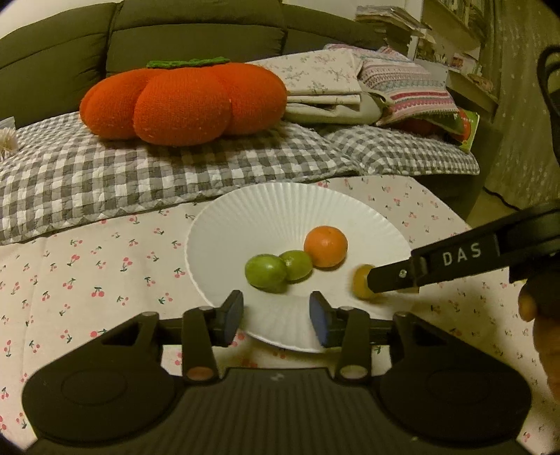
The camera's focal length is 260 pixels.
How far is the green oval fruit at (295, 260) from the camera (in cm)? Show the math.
Physical size ≈ 2.6 cm
Endpoints: (292, 250), (302, 278)
Apparent size = sqrt((302 - 292)^2 + (278 - 250)^2) = 30 px
Distance = focal length * physical size / apparent size = 260 * 2.6 / 30 = 22.5 cm
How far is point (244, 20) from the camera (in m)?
0.628
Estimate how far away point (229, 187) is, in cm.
32.9
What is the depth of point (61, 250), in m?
0.226
